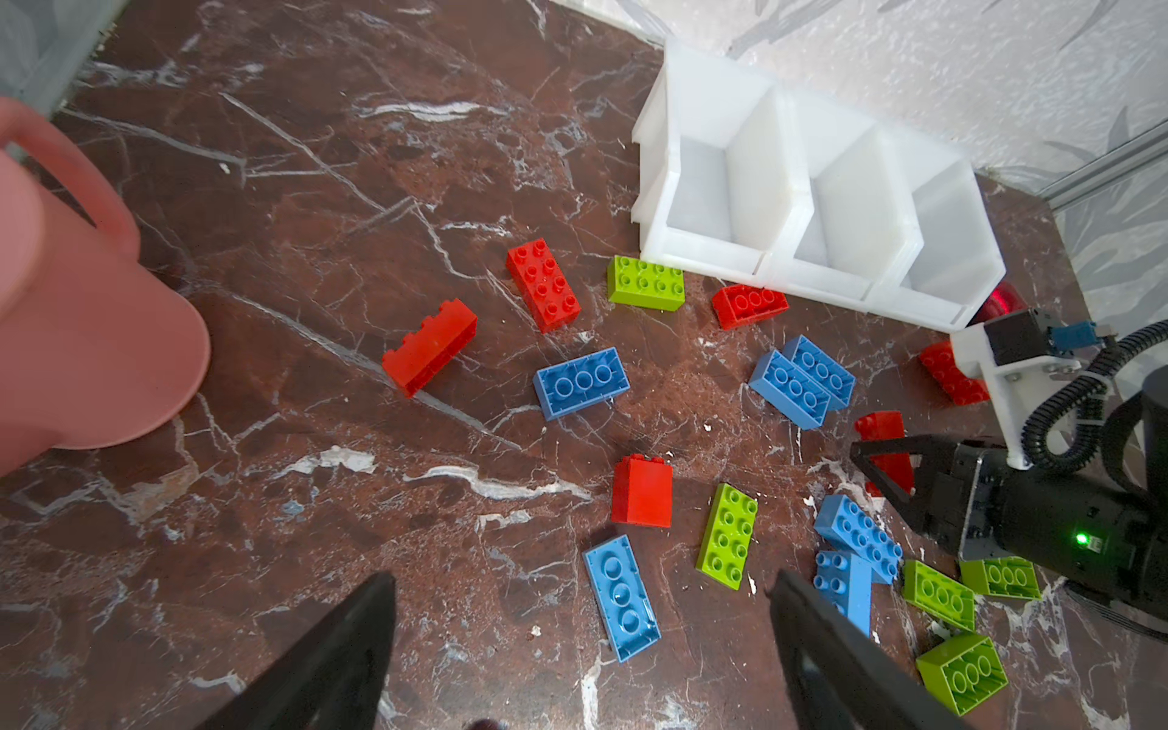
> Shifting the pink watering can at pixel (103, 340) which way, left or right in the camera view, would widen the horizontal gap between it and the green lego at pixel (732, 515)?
left
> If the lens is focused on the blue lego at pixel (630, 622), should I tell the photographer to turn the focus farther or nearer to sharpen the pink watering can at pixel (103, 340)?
nearer
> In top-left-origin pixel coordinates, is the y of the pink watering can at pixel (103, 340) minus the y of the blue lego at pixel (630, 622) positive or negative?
negative
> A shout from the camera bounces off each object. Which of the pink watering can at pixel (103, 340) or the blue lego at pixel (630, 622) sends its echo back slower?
the blue lego
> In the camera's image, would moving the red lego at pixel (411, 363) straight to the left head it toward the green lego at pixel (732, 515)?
no
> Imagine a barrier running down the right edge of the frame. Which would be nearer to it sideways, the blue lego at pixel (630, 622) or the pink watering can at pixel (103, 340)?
the blue lego
